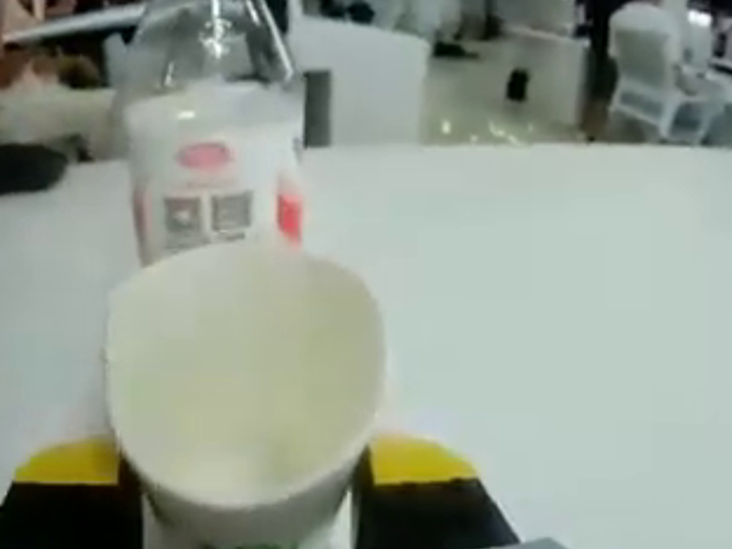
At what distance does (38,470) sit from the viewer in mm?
75

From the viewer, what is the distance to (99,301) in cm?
22.9

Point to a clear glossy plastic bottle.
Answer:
[209,116]

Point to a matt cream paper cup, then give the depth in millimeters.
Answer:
(245,374), 91 millimeters

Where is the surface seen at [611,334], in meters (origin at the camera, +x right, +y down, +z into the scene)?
(0.135, 0.034, 0.248)

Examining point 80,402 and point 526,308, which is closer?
point 80,402

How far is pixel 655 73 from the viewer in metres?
2.165

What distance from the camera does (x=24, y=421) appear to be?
6.10 inches

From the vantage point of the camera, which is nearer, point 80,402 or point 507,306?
point 80,402

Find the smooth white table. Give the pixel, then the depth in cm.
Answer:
(608, 303), 27.3 cm

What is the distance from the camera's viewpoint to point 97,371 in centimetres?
18.7

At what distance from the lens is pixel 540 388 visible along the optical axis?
0.690 feet

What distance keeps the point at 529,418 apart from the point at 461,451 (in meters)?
0.036

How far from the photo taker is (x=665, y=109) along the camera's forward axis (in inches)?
85.98

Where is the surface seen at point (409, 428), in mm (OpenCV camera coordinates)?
(19, 59, 186)

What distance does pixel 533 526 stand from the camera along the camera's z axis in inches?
5.88

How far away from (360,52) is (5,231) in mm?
1725

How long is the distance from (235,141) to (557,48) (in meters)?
4.512

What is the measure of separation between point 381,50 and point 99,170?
1632 millimetres
